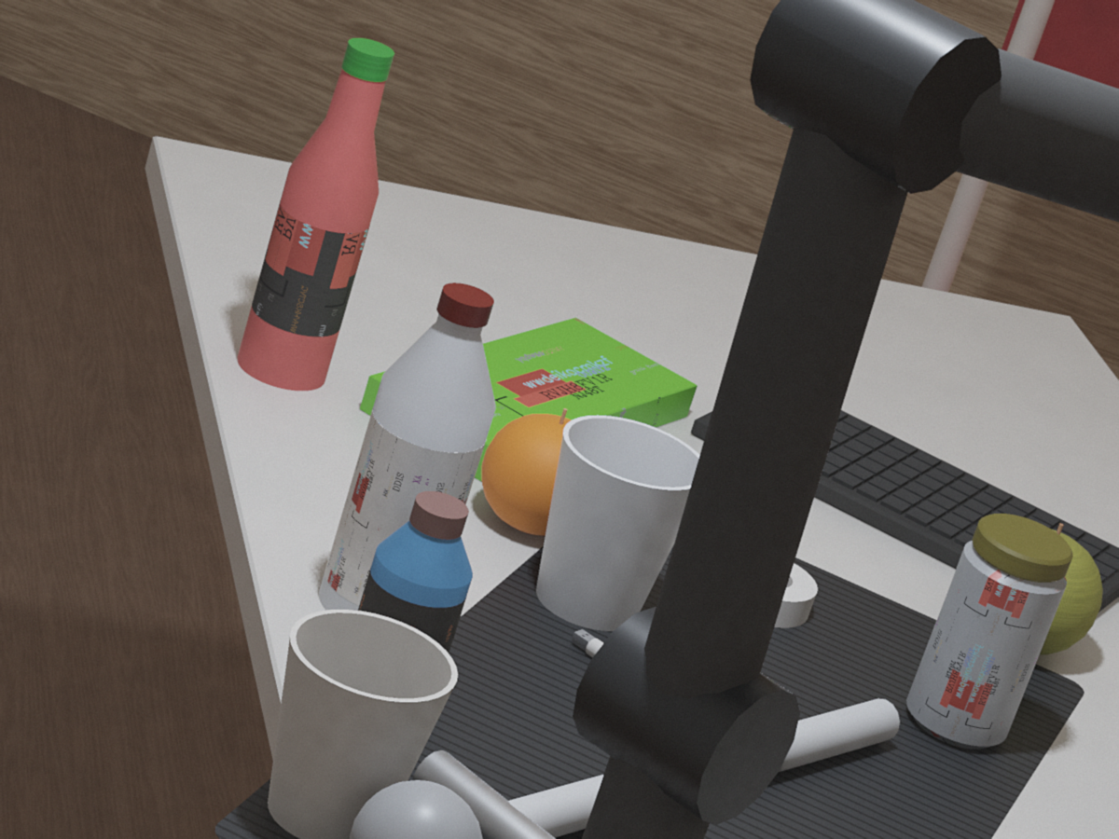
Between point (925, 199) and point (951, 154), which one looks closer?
point (951, 154)

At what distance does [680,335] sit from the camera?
2.472 m

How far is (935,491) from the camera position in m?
2.305

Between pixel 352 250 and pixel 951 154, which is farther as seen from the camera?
pixel 352 250

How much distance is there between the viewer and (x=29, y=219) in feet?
13.894

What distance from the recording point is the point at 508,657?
1.944 metres

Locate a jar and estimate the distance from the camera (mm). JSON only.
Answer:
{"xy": [989, 631], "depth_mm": 1968}

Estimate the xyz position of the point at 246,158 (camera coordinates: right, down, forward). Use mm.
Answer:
(-237, -198, 2543)

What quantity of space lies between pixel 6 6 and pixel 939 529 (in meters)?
2.667

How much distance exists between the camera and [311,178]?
2.134m

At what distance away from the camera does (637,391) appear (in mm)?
2284

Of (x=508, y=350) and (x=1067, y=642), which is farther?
(x=508, y=350)

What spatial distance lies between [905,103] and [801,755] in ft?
2.149

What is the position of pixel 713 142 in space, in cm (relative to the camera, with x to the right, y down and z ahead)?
(19.9, -35.8, 433.5)

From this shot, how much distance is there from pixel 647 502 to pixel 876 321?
69.7 centimetres

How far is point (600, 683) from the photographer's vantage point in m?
1.510

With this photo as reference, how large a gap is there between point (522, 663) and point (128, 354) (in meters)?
2.085

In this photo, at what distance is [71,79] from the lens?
15.175ft
